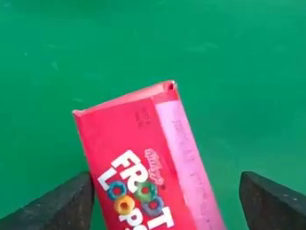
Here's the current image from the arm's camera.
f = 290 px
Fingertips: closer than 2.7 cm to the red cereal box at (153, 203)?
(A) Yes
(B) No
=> (A)
